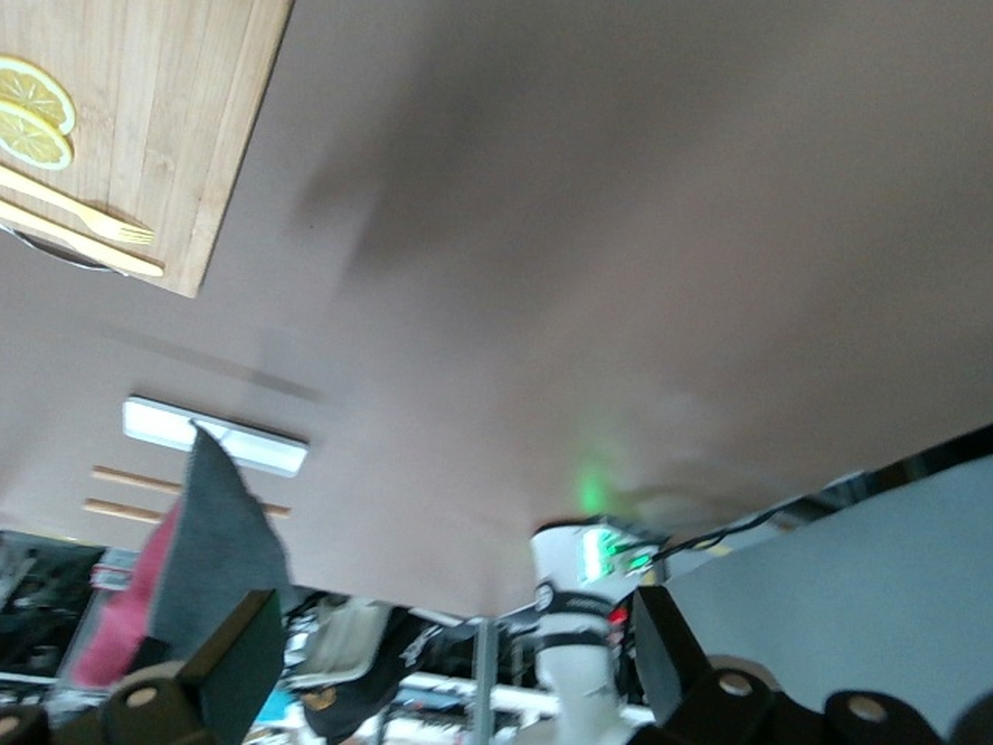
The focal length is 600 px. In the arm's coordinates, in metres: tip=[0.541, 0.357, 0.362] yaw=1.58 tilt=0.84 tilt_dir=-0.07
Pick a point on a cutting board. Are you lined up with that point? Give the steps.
Cutting board: at (163, 78)
Going straight down, the gripper lands at: (525, 4)
Offset right in the image ≈ -0.249 m
Offset up in the image ≈ -0.048 m
Image right, in the arm's axes = (cos(yaw), sin(yaw)) = (cos(1.58), sin(1.58)) = (-0.009, 1.000)
Image up, in the arm's axes = (-sin(yaw), cos(yaw)) = (-1.000, -0.009)
Move = offset right · image right + offset up · image up = -0.249 · (-0.009, 1.000) + (-0.048) · (-1.000, -0.009) = (0.050, -0.249) m
Goal = tip + move = (0.541, 0.357) + (0.050, -0.249) = (0.591, 0.108) m
Length of the move = √(0.050² + (-0.249)²) = 0.254 m
Lined up (within 0.02 m)? 0.254 ≥ 0.02, so no
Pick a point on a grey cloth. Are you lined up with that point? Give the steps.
Grey cloth: at (225, 551)
Going straight down, the gripper lands at: (525, 4)
Offset right in the image ≈ -0.179 m
Offset up in the image ≈ -0.223 m
Image right, in the arm's axes = (cos(yaw), sin(yaw)) = (cos(1.58), sin(1.58)) = (-0.009, 1.000)
Image up, in the arm's axes = (-sin(yaw), cos(yaw)) = (-1.000, -0.009)
Move = offset right · image right + offset up · image up = -0.179 · (-0.009, 1.000) + (-0.223) · (-1.000, -0.009) = (0.225, -0.177) m
Goal = tip + move = (0.541, 0.357) + (0.225, -0.177) = (0.766, 0.180) m
Length of the move = √(0.225² + (-0.177)²) = 0.286 m
Lined up (within 0.02 m)? 0.286 ≥ 0.02, so no
